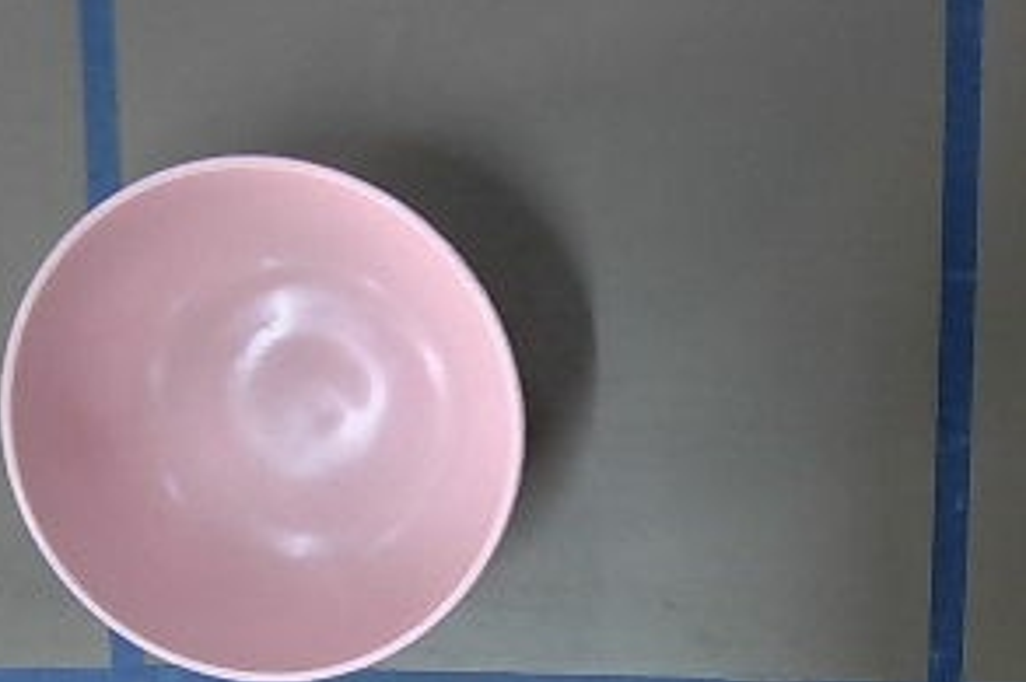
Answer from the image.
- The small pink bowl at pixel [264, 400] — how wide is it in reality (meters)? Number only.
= 0.136
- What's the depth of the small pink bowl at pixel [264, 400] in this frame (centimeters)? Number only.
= 45.9
